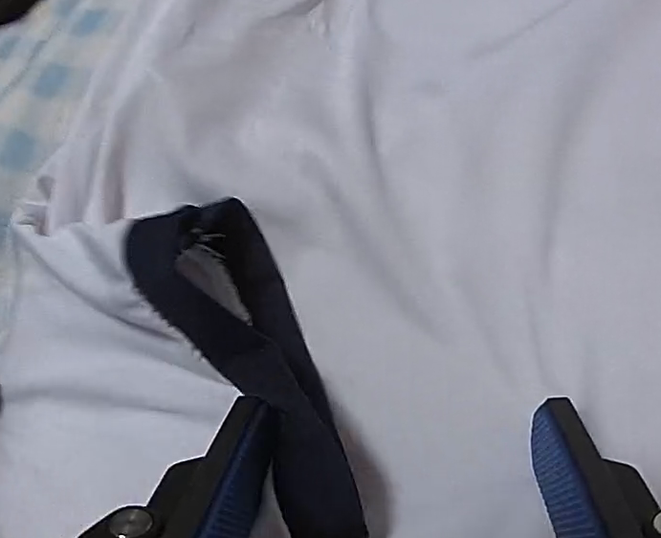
[request] Is the navy cuff at (259, 346) further away from the camera than pixel (190, 164)?
[reply] no
[request] nearer the camera? pixel (175, 166) or the white shirt at (594, 97)
[reply] the white shirt at (594, 97)
[request] What's the depth of pixel (426, 43) in this frame?
[reply] about 0.164 m
[request] How far is pixel (165, 375) from me, looking through this camera?
[reply] about 0.135 m
[request] Tell me the distance from the viewpoint to pixel (459, 232).
[reply] about 0.133 m
[request] How much distance separates the camera from pixel (195, 7)?
[reply] about 0.193 m
